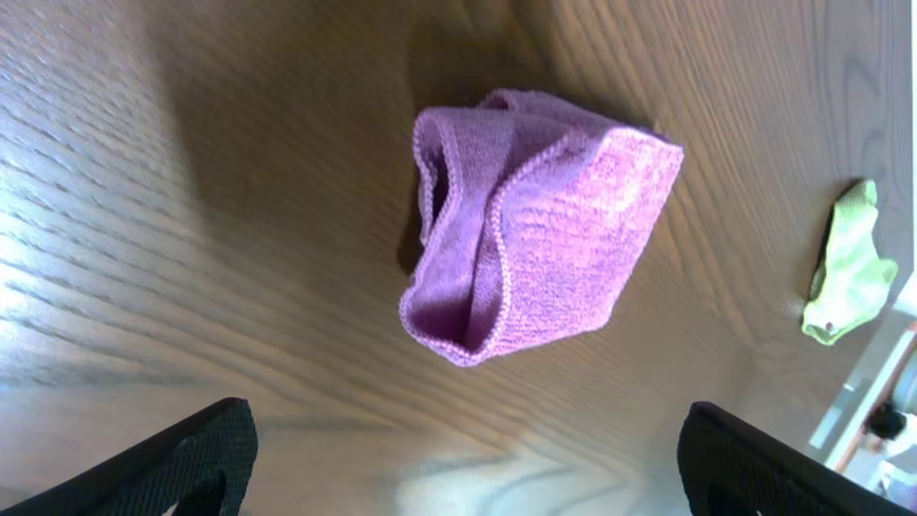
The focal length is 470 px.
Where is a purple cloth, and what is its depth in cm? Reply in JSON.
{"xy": [546, 179], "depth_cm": 17.6}
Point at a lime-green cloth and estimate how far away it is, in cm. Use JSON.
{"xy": [854, 274], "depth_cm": 55.3}
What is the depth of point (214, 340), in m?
0.181
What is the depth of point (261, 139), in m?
0.166
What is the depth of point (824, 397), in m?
0.809
